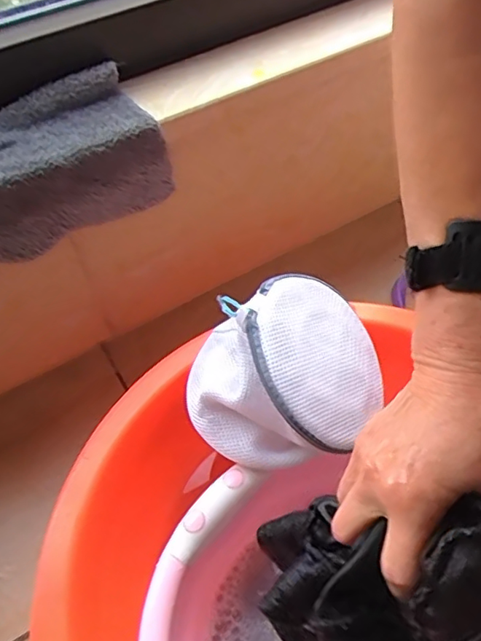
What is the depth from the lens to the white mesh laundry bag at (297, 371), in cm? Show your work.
Edges: (186, 381), (382, 381)
True size across the line of sight ≈ 17.6 cm
Size in pixels = 382 − 186 = 196 px
Focal length ≈ 550 px
Depth = focal length × true size ÷ size in pixels = 550 × 17.6 ÷ 196 = 49.4 cm
